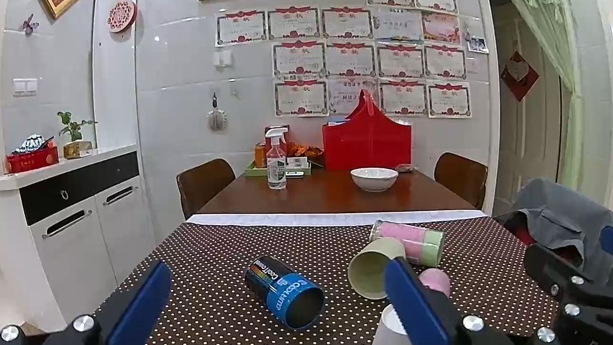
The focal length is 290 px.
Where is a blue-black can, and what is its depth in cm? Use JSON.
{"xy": [286, 291], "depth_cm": 34.8}
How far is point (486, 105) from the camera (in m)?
1.32
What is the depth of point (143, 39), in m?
1.48
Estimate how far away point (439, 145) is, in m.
1.42
